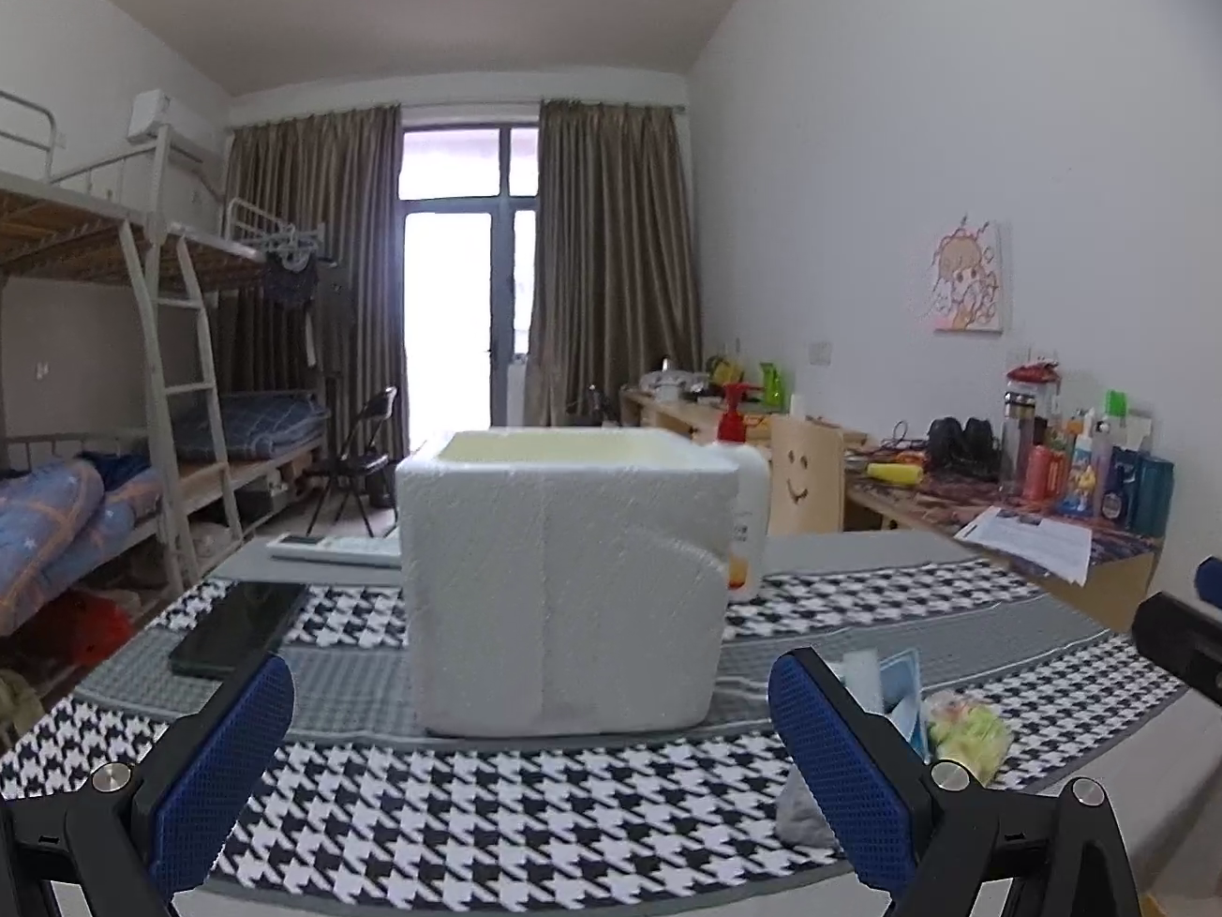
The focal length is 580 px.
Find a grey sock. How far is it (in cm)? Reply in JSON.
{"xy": [802, 813], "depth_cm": 21.6}
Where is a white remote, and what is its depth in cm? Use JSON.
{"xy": [338, 550], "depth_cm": 57.8}
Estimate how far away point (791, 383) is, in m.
2.348
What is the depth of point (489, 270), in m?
3.711
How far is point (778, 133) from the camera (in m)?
2.155
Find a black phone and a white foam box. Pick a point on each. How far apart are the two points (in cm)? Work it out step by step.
Black phone: at (240, 630), depth ~ 40.5 cm
White foam box: at (568, 583), depth ~ 28.8 cm
Gap in the image plane ~ 25.6 cm
Depth gap = 40.5 - 28.8 = 11.7 cm
Distance = sqrt(gap in the image plane**2 + depth gap**2) = sqrt(25.6**2 + 11.7**2) = 28.1 cm
